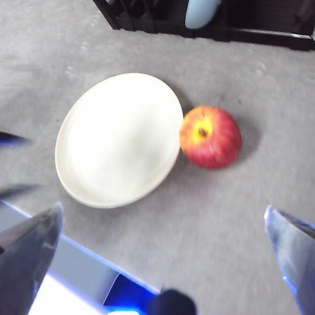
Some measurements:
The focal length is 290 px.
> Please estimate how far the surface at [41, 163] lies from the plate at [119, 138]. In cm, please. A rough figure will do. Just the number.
14
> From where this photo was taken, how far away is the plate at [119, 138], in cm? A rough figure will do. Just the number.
44
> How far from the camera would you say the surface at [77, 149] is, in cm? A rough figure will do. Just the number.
47
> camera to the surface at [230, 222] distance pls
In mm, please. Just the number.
340
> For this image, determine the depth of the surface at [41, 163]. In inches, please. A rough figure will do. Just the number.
19
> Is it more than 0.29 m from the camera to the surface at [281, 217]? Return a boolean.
False
